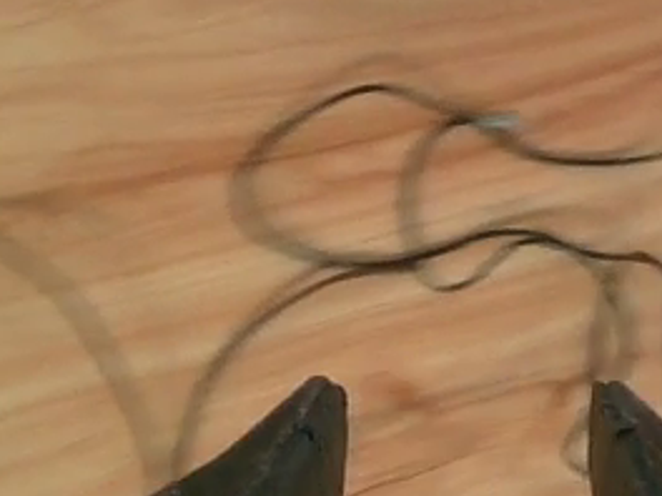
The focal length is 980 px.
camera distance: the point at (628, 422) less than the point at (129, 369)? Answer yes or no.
Yes
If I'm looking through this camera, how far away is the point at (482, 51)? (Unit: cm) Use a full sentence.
The photo places the point at (482, 51) at a depth of 24.3 centimetres.
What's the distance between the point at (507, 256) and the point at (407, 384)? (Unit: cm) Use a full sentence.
Measured in 3D, the distance from the point at (507, 256) to the point at (407, 384) is 4.1 centimetres.
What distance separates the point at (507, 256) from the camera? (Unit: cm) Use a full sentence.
By my estimate, the point at (507, 256) is 24.2 centimetres from the camera.
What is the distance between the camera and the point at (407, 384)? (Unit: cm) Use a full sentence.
The point at (407, 384) has a depth from the camera of 24.3 centimetres.
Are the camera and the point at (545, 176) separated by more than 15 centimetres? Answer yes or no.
Yes
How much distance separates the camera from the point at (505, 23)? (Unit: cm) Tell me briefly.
The depth of the point at (505, 23) is 24.2 centimetres.
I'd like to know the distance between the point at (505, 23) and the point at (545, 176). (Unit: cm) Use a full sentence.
Going straight from the point at (505, 23) to the point at (545, 176) covers 4.0 centimetres.
